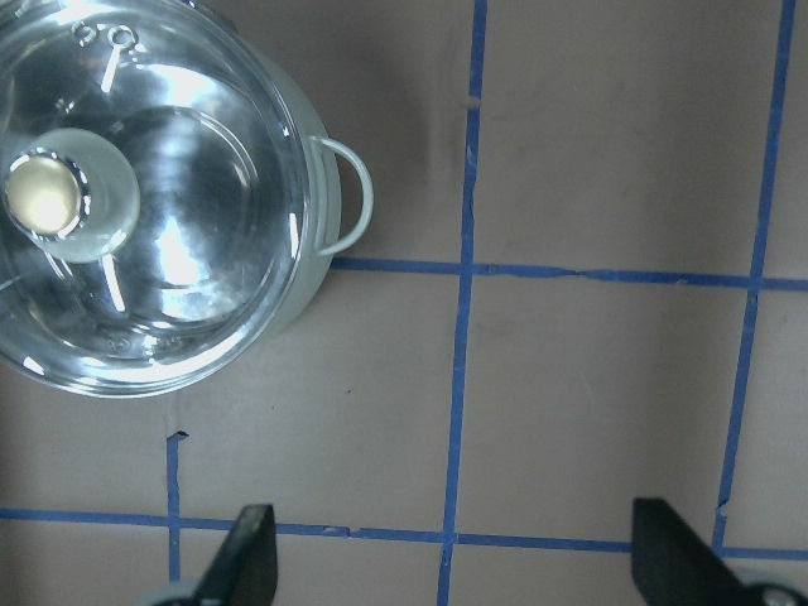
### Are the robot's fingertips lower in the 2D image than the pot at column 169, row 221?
Yes.

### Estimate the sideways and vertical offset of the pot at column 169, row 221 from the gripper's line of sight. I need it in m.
Left 0.16 m, up 0.09 m.

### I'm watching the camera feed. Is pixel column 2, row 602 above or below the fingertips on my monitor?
Below.

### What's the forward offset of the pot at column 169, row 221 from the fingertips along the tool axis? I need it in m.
Approx. 0.22 m.

